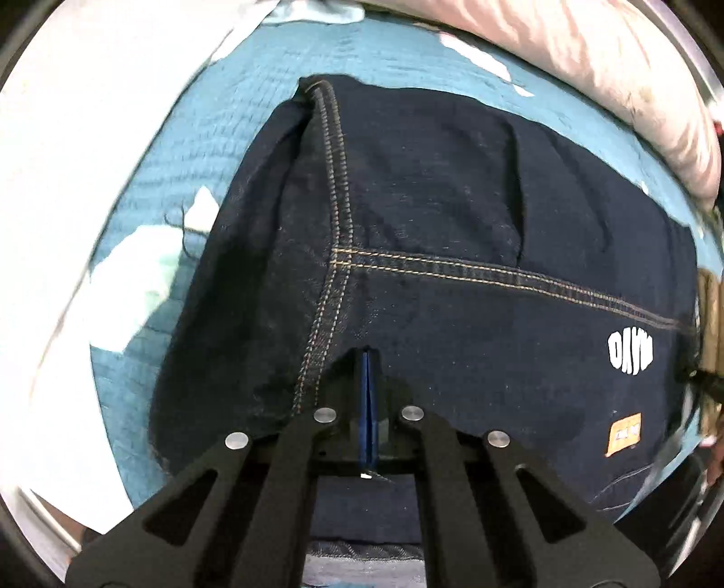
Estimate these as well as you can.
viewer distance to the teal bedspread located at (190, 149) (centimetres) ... 15.1
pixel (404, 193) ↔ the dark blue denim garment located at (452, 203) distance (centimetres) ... 2.6
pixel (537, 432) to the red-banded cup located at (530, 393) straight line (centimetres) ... Can't see any red-banded cup.
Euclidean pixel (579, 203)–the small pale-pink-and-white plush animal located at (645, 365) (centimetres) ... No small pale-pink-and-white plush animal in view.
